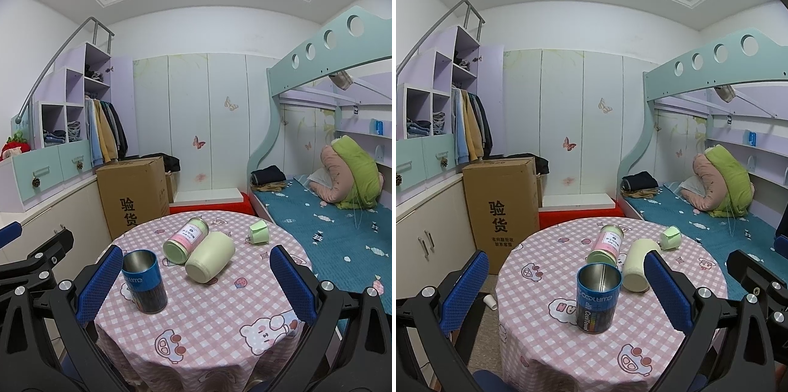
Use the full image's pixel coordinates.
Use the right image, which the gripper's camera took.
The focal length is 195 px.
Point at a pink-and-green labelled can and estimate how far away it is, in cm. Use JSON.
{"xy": [605, 247], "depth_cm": 41.3}
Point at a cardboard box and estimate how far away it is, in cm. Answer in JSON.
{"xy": [502, 211], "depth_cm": 120.3}
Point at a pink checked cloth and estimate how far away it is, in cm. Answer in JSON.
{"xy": [565, 354], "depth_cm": 23.0}
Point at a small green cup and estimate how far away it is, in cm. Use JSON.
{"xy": [671, 237], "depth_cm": 46.1}
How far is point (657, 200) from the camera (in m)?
1.62
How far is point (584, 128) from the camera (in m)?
1.76
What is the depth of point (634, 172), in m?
1.91
